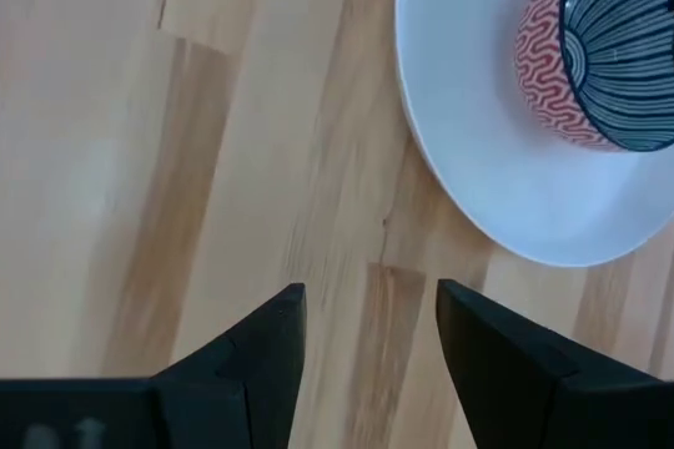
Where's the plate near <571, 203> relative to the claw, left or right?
Right, as far as I can tell.
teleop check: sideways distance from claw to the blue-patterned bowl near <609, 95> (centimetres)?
17 centimetres right, more or less.
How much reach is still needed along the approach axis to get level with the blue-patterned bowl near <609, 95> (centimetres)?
17 centimetres from the fingertips.
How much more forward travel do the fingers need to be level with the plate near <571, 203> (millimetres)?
167 millimetres along the approach axis.
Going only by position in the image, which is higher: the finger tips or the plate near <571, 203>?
In the image, the plate near <571, 203> appears higher than the finger tips.
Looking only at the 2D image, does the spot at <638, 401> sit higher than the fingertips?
No.
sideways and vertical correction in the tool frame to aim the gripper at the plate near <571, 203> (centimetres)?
Move 15 centimetres right and 2 centimetres down.
